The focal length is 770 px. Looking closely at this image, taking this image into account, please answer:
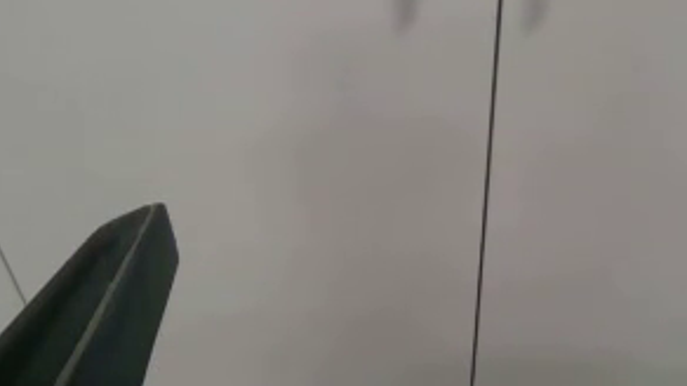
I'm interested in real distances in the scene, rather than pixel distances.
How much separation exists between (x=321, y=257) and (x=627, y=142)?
0.850 feet

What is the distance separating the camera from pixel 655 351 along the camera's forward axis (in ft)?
2.231

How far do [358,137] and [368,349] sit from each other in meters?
0.240

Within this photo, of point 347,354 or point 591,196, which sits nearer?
point 591,196

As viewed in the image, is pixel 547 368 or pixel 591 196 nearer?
pixel 591 196

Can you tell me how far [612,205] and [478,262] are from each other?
0.118m

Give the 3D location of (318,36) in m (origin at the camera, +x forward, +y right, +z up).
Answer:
(0.513, -0.014, 0.101)

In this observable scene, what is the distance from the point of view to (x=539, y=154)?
0.554m

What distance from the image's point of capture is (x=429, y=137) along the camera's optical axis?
555mm

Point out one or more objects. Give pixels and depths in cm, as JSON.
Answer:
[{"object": "cabinet doors", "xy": [507, 116], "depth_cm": 53.7}]

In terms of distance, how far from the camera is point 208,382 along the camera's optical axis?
76.2 centimetres

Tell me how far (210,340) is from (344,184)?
231mm

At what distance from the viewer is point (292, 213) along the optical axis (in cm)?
61.3

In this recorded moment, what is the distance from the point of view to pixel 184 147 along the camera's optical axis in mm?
581

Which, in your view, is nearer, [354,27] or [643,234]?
[354,27]

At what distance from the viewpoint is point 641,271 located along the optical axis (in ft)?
2.026

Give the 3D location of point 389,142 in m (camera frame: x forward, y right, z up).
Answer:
(0.561, 0.035, 0.036)

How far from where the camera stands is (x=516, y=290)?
0.646 meters
